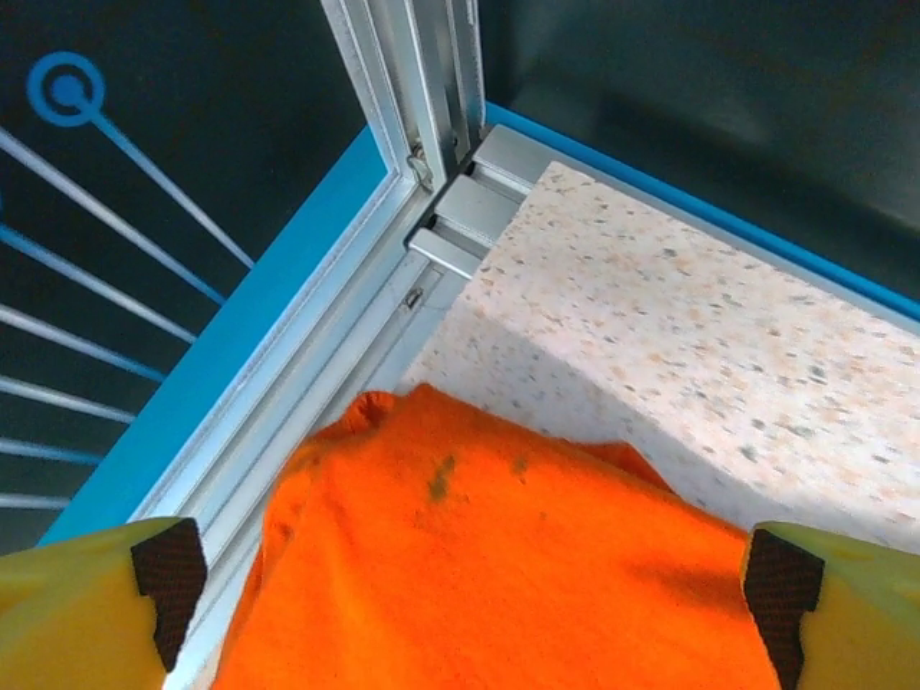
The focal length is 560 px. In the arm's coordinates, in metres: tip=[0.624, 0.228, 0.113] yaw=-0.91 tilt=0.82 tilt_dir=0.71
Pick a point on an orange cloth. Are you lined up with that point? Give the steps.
Orange cloth: at (449, 546)
Spot straight below the gripper: (480, 549)
Error right in the image ~ -0.009 m
Error up in the image ~ 0.000 m
Image right, in the arm's axes = (cos(yaw), sin(yaw)) = (cos(-0.91), sin(-0.91)) = (0.614, -0.790)
Image up, in the arm's axes = (-sin(yaw), cos(yaw)) = (0.790, 0.614)
Move = error right * image right + error up * image up = -0.009 * (0.614, -0.790) + 0.000 * (0.790, 0.614) = (-0.006, 0.007) m
Target = tip + move = (0.624, 0.228) + (-0.006, 0.007) = (0.618, 0.235) m
Distance to move = sqrt((-0.006)**2 + 0.007**2) = 0.009 m
Lined up (within 0.02 m)? 0.009 < 0.02, so yes
